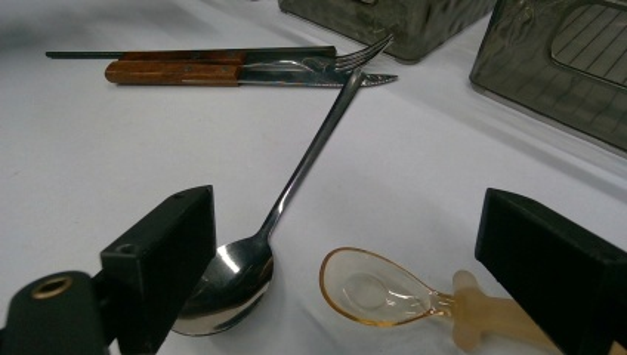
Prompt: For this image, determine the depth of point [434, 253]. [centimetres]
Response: Roughly 13.6 centimetres

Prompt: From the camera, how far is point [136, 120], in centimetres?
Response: Roughly 20.8 centimetres

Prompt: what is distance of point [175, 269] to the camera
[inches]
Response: Roughly 2.7 inches

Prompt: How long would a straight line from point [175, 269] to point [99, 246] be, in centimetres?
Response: Roughly 10.9 centimetres

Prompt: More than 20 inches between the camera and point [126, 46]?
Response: Nope

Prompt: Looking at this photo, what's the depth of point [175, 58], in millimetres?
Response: Roughly 233 millimetres

